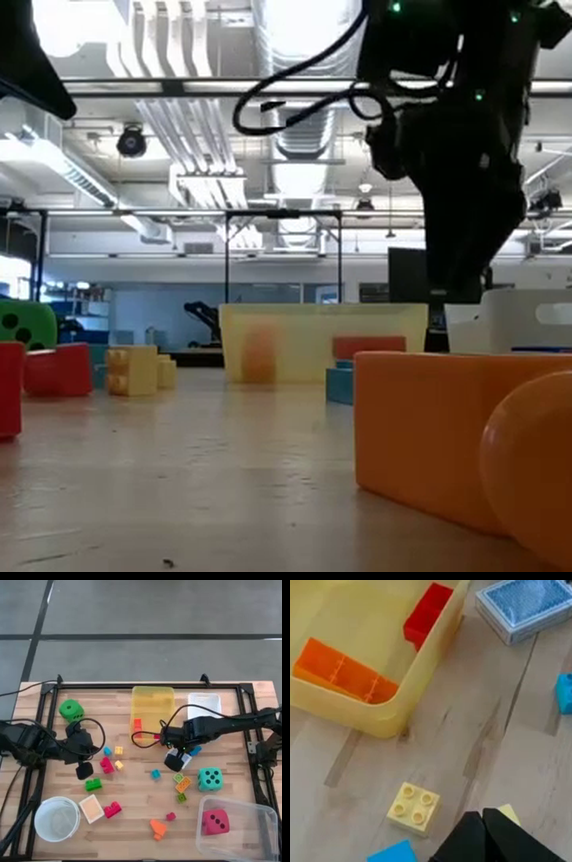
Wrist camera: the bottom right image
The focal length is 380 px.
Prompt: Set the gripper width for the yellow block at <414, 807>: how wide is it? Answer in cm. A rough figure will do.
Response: Around 3 cm.

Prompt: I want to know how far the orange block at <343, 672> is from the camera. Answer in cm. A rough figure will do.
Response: Around 32 cm.

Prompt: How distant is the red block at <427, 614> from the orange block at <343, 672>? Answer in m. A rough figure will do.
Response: Around 0.10 m.

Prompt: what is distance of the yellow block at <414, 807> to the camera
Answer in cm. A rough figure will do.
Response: Around 30 cm.

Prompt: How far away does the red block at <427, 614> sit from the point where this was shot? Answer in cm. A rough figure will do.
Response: Around 36 cm.

